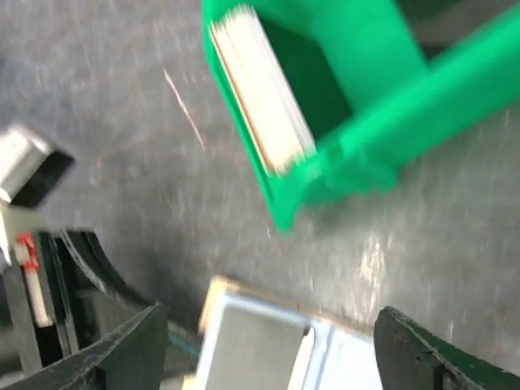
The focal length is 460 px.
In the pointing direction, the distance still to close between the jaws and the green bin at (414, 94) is 6 centimeters.
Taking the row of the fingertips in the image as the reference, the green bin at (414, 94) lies above it.
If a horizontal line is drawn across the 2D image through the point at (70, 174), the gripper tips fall below it.
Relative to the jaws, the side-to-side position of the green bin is 5 centimeters right.
